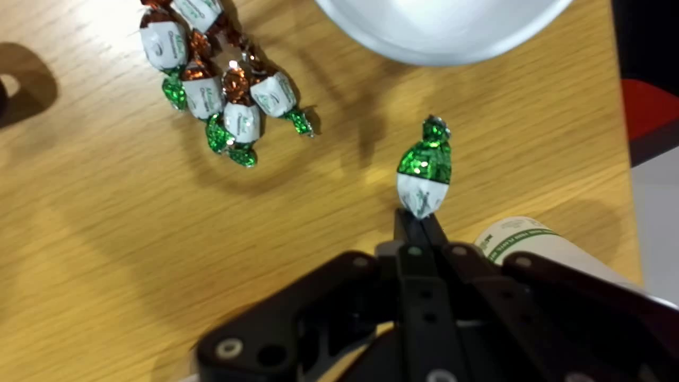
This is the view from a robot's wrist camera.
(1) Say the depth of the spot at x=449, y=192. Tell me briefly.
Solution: It's 26.6 centimetres away.
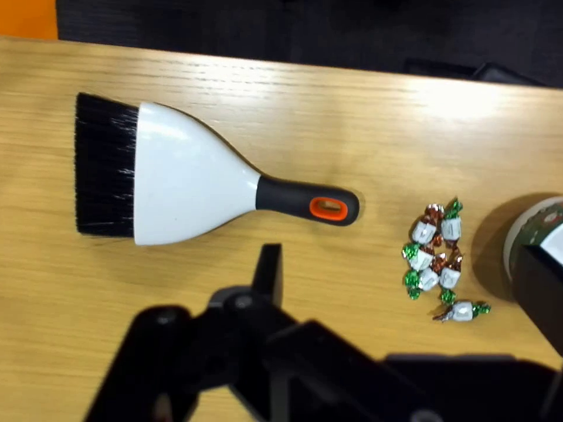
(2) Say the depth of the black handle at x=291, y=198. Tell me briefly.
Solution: It's 41.5 centimetres away.
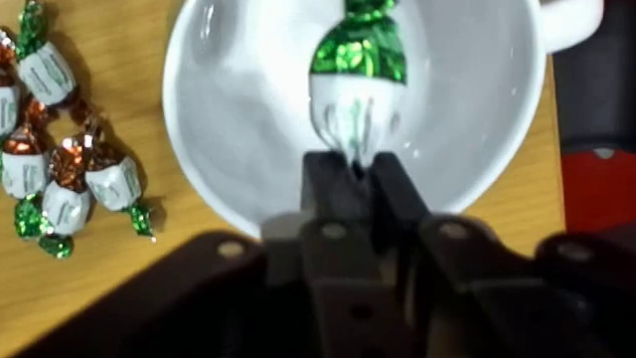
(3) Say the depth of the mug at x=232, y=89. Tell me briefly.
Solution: It's 26.8 centimetres away.
